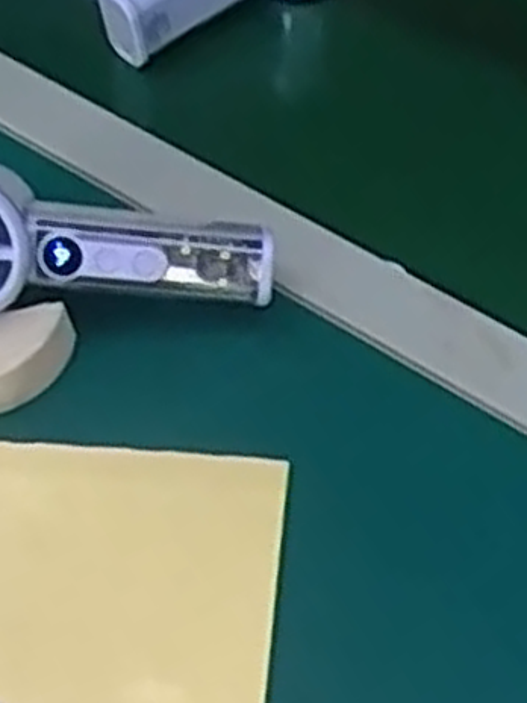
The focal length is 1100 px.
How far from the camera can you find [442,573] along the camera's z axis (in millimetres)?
424

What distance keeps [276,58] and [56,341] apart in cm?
29.3

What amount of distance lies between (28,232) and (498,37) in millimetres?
419

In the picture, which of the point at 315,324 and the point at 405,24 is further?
the point at 405,24

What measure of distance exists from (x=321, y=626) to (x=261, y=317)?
13.1 cm

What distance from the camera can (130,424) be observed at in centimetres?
44.4

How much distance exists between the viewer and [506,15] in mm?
741

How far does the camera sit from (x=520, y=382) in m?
0.444

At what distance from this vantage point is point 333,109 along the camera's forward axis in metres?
0.730

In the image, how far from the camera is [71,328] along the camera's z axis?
463 millimetres

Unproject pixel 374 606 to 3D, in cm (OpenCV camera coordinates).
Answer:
(4.4, 10.1, 42.7)

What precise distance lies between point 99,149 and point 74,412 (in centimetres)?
21.3

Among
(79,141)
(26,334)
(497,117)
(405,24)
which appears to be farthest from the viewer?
(497,117)

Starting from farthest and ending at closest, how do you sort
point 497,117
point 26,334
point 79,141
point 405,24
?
point 497,117 → point 405,24 → point 79,141 → point 26,334

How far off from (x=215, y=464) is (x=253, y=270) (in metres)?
0.085

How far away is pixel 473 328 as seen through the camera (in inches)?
18.06

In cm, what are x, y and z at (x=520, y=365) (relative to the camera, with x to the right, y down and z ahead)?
(10.5, 0.6, 44.7)

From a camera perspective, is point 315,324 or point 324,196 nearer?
point 315,324

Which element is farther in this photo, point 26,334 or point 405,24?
point 405,24

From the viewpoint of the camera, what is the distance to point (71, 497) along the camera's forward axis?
420mm

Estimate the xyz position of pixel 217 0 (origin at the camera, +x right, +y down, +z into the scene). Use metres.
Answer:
(-0.024, -0.182, 0.606)

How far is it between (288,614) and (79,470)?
0.101 m

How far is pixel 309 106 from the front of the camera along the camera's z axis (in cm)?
71.8
